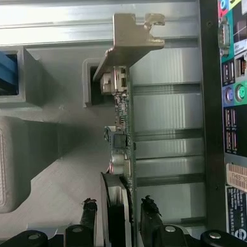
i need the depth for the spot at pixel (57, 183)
207 millimeters
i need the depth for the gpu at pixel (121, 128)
152 millimeters
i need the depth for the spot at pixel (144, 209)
138 millimeters
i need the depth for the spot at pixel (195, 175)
223 millimeters
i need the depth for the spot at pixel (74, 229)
100 millimeters
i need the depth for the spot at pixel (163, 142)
221 millimeters
